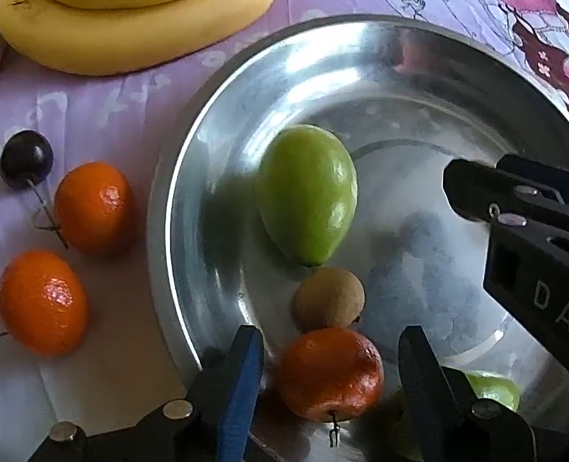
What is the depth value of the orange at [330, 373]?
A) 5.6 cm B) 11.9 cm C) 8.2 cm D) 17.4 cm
B
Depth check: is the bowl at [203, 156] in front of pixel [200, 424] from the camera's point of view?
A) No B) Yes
A
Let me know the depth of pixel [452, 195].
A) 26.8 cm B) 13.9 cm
B
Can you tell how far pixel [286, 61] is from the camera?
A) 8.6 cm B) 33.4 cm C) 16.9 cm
C
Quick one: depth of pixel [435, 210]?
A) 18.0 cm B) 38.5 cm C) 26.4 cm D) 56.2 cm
A
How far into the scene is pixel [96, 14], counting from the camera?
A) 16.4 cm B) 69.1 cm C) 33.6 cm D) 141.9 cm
A
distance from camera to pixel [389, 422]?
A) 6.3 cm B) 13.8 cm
B
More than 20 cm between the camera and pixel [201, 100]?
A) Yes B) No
B
